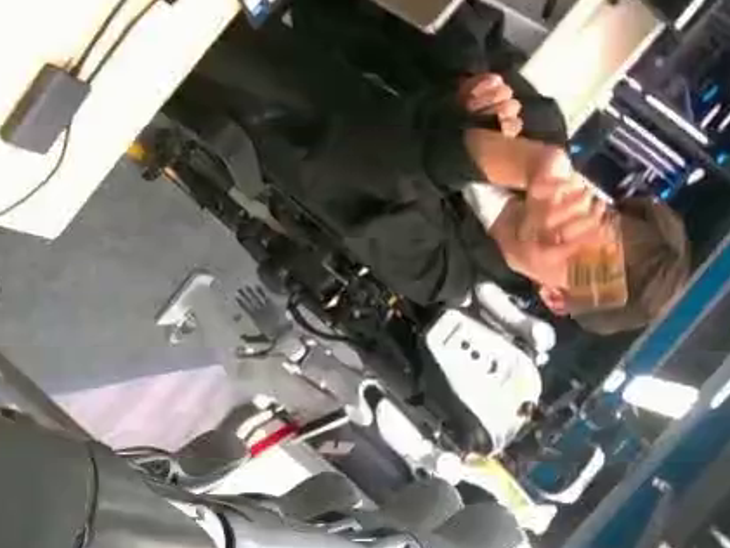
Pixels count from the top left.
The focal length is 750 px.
| proximity winner pixel (x=382, y=342) vs pixel (x=590, y=84) | pixel (x=382, y=342) |
| lens-to-pixel (x=521, y=432) distance (feet) | 7.5 |
| proximity winner pixel (x=685, y=453) vs pixel (x=378, y=313) | pixel (x=378, y=313) |
| estimated 3D distance, pixel (x=521, y=432) to pixel (x=590, y=84) (feet) | 5.0 |
| pixel (x=299, y=241) depth estimate (feet) | 7.7 |
| Euclidean pixel (x=391, y=382)–pixel (x=378, y=313) (feet) | 0.7 |
